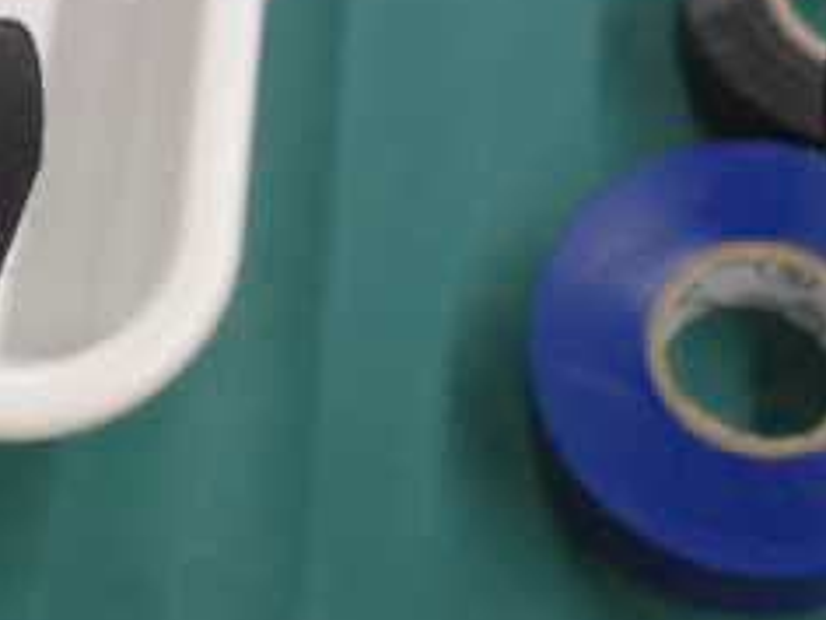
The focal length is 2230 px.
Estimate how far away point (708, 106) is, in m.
0.395
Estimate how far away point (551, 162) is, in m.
0.395
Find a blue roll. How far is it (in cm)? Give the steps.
Position in the image: (740, 520)
Edge pixels: (647, 168), (785, 606)
Apparent span = √((785 − 647)² + (606 − 168)²) = 459 px
Physical span ≈ 7.3 cm
Distance from the camera = focal length × physical span ÷ apparent span = 2230 × 7.3 ÷ 459 = 35.5 cm
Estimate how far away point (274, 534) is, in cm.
35.9
